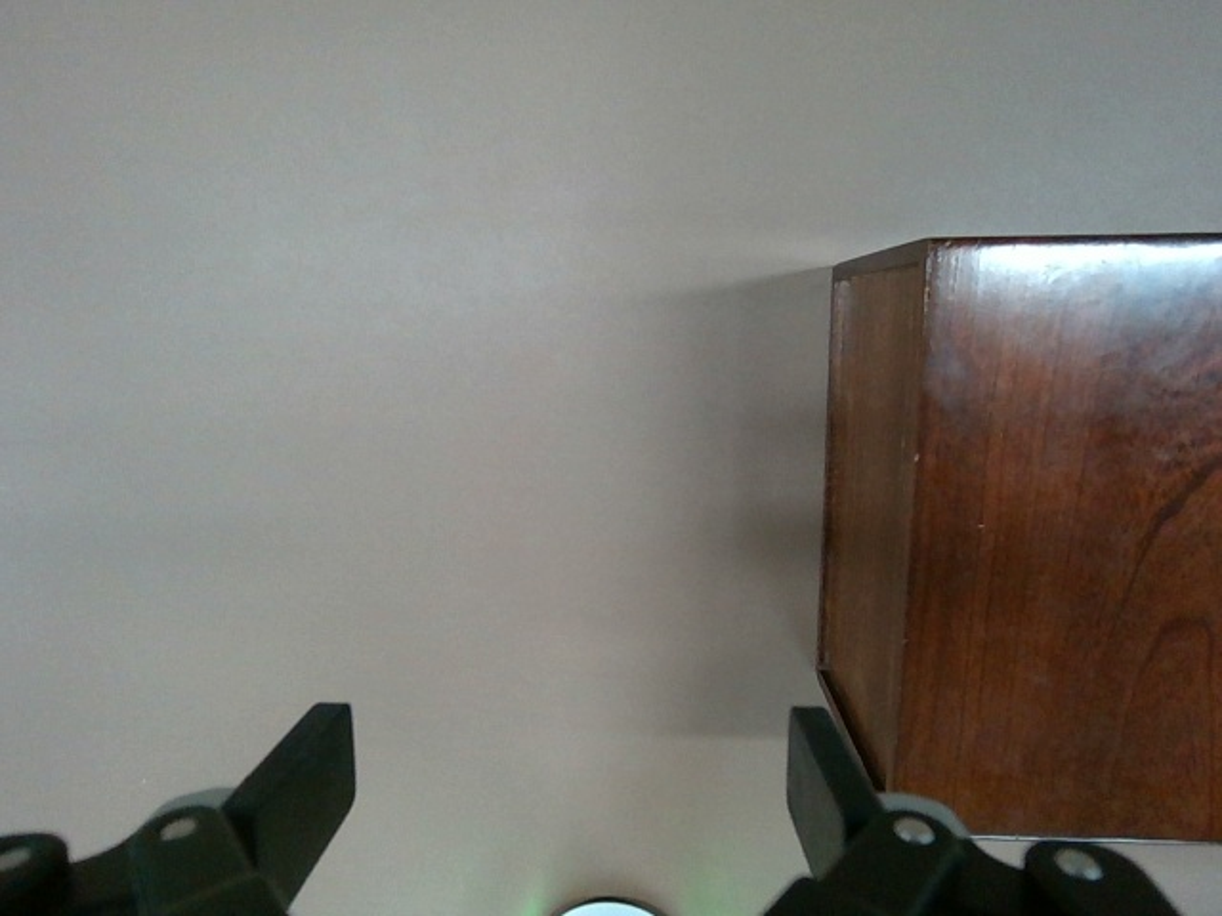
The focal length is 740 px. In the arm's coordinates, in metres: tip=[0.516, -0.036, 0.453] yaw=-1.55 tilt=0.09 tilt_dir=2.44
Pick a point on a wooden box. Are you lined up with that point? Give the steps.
Wooden box: pixel (1020, 630)
Where the gripper would land: (638, 455)
Offset right in the picture ≈ 0.219 m
Offset up in the picture ≈ -0.071 m
Picture right, in the arm's axes = (cos(yaw), sin(yaw)) = (cos(-1.55), sin(-1.55)) = (0.021, -1.000)
Picture up, in the arm's axes = (-sin(yaw), cos(yaw)) = (1.000, 0.021)
Move = offset right × picture right + offset up × picture up = 0.219 × (0.021, -1.000) + (-0.071) × (1.000, 0.021) = (-0.066, -0.220) m
Goal = tip + move = (0.516, -0.036) + (-0.066, -0.220) = (0.450, -0.256) m
Length of the move = √((-0.066)² + (-0.220)²) = 0.230 m
Lined up (within 0.02 m)? 0.230 ≥ 0.02, so no
